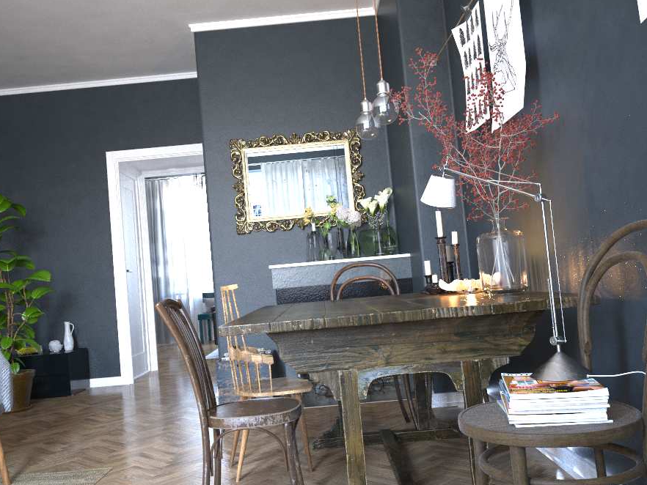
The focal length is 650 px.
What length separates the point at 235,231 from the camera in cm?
520

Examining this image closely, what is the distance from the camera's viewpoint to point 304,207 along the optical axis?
506 centimetres

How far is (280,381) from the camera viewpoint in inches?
121

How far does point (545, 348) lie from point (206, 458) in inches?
59.7

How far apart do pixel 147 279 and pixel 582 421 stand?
6.24m

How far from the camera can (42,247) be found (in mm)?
6323

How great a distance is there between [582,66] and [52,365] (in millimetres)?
5103

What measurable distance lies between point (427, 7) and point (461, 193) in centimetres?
121

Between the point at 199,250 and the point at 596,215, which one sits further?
the point at 199,250

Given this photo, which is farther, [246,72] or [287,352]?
[246,72]

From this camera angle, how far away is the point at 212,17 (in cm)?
516

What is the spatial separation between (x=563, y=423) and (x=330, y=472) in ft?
4.97

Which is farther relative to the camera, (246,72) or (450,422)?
(246,72)

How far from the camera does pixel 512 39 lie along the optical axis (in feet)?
8.56

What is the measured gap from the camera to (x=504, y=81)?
276 cm

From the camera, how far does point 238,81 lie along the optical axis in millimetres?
5269

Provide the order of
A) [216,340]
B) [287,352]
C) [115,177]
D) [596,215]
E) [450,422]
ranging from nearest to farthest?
[287,352] < [596,215] < [450,422] < [115,177] < [216,340]

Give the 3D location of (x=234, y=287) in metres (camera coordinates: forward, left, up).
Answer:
(2.87, 0.40, -0.20)

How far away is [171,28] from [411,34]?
2185mm

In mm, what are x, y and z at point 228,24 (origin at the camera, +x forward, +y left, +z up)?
(5280, 775, 1778)

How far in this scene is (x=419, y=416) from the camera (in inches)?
128

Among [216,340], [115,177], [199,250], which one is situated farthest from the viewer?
[199,250]

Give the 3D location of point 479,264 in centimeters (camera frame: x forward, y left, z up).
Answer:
(249, -59, -8)
